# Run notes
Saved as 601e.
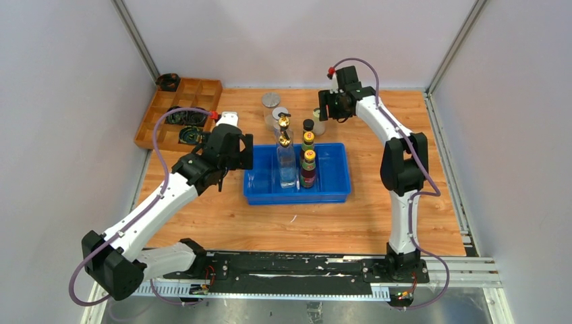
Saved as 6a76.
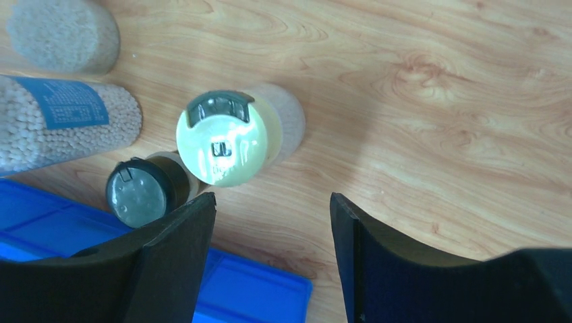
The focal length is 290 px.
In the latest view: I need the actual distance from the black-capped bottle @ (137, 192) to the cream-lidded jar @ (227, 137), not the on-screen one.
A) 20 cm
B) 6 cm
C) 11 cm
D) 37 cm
B
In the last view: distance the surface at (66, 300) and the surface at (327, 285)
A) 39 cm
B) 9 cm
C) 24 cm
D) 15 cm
C
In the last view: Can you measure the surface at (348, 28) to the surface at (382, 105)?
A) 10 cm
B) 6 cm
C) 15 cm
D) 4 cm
B
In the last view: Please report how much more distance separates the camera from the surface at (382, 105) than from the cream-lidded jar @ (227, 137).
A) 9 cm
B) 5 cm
A
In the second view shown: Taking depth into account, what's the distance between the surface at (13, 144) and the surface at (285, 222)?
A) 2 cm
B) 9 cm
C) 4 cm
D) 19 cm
D
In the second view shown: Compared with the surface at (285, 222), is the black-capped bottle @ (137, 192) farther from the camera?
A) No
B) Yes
A
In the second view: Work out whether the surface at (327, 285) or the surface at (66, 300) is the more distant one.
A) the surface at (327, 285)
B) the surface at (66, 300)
A
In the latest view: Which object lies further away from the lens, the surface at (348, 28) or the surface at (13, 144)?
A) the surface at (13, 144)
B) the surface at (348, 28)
B
